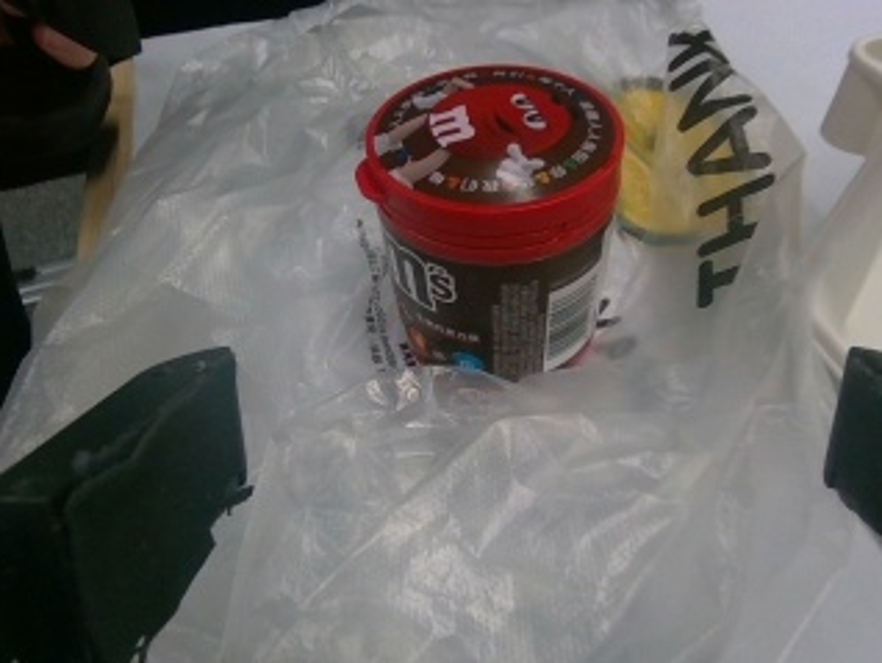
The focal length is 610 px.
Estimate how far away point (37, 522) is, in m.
0.05
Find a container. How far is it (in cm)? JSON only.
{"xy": [492, 142], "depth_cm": 13.9}
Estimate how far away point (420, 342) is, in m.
0.17
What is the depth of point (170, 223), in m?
0.16
